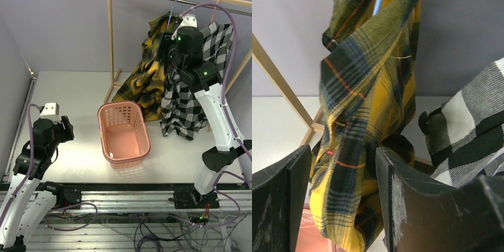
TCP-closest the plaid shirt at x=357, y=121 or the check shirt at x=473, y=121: The plaid shirt.
